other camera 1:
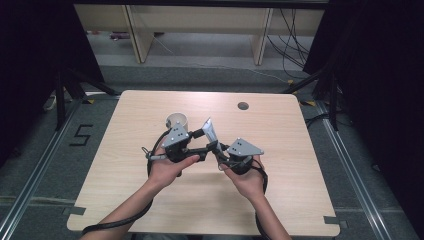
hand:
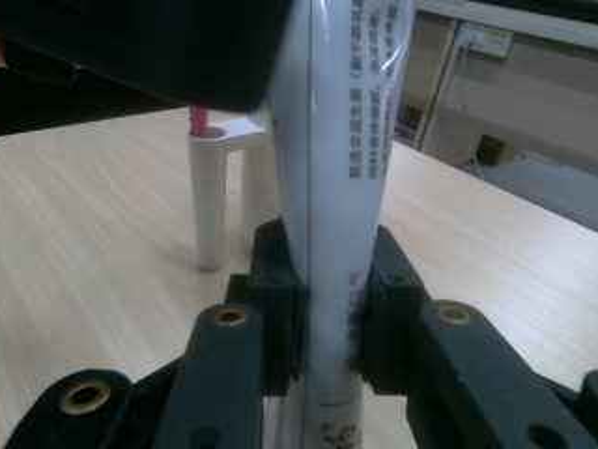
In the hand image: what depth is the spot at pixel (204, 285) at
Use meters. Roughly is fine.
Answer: around 0.26 meters
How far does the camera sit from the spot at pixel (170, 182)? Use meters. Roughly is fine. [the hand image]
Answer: around 0.36 meters
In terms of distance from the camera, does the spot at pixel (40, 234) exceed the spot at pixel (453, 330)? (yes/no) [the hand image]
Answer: yes
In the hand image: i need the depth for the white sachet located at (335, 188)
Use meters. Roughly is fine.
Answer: around 0.06 meters
